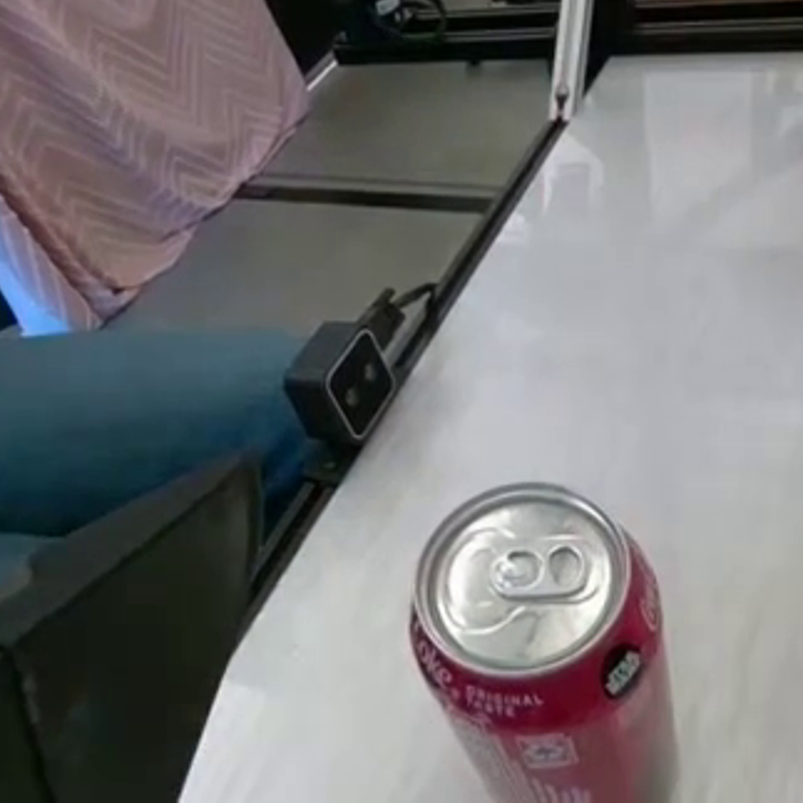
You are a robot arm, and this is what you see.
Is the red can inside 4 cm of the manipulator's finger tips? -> No.
